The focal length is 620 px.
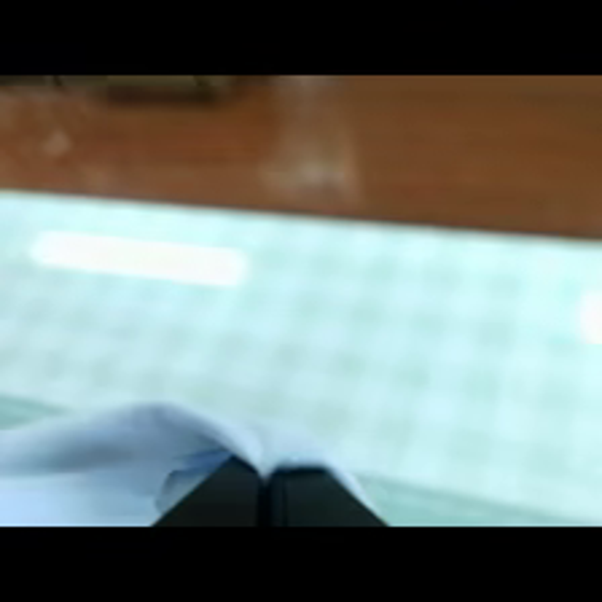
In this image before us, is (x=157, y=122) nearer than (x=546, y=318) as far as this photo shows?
No

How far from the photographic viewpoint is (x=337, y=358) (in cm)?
74.8

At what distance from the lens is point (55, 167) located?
1065 millimetres

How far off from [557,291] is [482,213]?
0.152 meters

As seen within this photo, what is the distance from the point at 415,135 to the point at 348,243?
8.99 inches

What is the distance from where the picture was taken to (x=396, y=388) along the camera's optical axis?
71.0 centimetres

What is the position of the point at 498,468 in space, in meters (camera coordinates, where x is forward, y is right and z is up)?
(0.637, 0.245, -0.138)

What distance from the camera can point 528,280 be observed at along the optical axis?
2.479 ft

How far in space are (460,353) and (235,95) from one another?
633 millimetres

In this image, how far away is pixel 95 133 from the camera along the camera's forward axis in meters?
1.102

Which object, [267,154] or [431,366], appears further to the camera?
[267,154]

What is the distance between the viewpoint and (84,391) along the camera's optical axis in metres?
0.798

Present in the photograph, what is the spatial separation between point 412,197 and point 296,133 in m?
0.238

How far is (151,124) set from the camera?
3.549ft

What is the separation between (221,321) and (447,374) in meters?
0.294

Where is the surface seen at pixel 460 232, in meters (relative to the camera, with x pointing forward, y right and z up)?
(0.816, 0.264, 0.136)

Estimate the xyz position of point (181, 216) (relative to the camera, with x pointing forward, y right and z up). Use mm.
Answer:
(937, -121, 181)

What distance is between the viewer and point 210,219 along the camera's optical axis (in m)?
0.922

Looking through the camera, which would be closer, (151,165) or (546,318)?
(546,318)

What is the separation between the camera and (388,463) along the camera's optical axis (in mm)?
664

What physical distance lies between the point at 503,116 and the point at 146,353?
627mm
